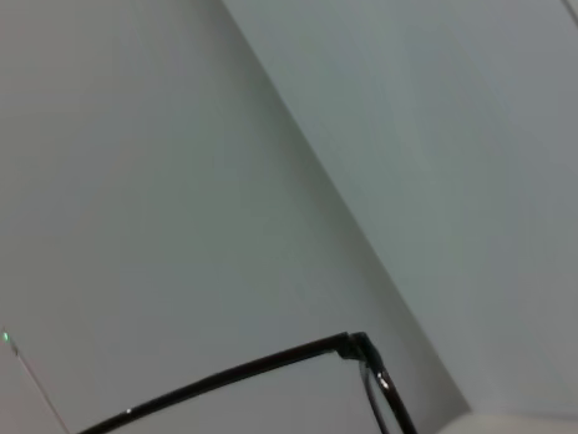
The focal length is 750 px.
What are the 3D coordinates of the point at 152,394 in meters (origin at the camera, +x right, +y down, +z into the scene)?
(-0.132, 0.172, 0.731)

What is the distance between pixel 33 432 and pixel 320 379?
0.28 m

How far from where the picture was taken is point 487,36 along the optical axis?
55.4 centimetres

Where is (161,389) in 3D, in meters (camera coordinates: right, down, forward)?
(-0.124, 0.168, 0.734)

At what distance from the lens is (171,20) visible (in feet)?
2.62

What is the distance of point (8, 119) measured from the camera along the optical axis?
724mm

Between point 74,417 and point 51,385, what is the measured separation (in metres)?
0.04

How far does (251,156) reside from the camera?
80.4 cm

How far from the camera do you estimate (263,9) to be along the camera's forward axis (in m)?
0.77

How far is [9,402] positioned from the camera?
686 mm

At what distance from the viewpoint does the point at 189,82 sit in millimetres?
794

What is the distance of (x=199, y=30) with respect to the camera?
808 millimetres

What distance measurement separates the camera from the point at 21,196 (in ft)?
2.35

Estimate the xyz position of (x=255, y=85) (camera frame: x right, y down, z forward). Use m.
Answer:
(-0.036, -0.143, 0.820)

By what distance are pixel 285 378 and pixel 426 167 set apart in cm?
26.2

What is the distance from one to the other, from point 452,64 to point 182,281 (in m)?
0.34

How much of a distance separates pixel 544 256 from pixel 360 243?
244 millimetres

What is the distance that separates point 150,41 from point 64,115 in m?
0.12
